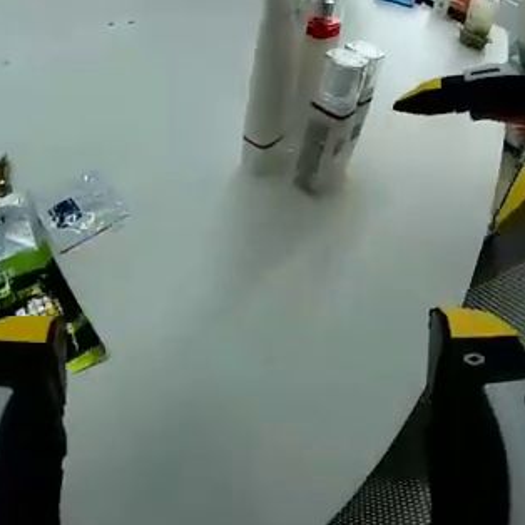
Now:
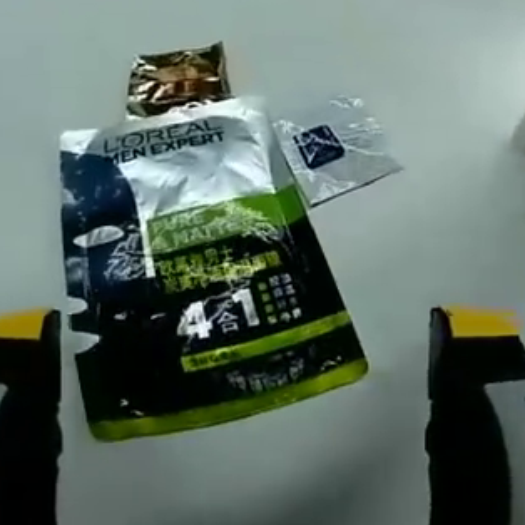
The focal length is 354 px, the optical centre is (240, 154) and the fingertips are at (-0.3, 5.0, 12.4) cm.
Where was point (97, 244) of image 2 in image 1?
out of view
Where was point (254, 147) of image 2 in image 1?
[24, 223]
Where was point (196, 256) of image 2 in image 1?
out of view
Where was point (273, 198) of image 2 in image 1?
[36, 252]
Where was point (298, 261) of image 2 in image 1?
[50, 287]
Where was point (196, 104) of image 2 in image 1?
out of view
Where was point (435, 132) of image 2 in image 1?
[161, 182]
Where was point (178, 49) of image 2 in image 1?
out of view
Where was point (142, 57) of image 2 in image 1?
out of view
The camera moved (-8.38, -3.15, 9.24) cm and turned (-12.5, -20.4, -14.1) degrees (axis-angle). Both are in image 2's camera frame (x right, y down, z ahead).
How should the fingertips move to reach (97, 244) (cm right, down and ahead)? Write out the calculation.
Same point in image 1: out of view, so can't triangulate
Estimated depth ≈ 15.3 cm
Right of the camera ≈ -6.7 cm
Down from the camera ≈ 4.2 cm
Offset = (right, down, depth) − fingertips = (-6.7, 4.2, 15.3) − (-0.3, 5.0, 12.4) = (-6.4, -0.8, 2.9) cm
Between the fingers? no
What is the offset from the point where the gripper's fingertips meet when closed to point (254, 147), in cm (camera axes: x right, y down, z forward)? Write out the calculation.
Same point in image 1: (24, 223)
Lens distortion: too large to triangulate
Estimated depth ≈ 18.9 cm
Right of the camera = (x − centre x) × depth ÷ focal length = (254 − 240) × 18.9 ÷ 354 = 0.7 cm
Down from the camera = (y − centre y) × depth ÷ focal length = (147 − 154) × 18.9 ÷ 354 = -0.4 cm
Offset = (right, down, depth) − fingertips = (0.7, -0.4, 18.9) − (-0.3, 5.0, 12.4) = (1.0, -5.4, 6.5) cm
Between the fingers? no
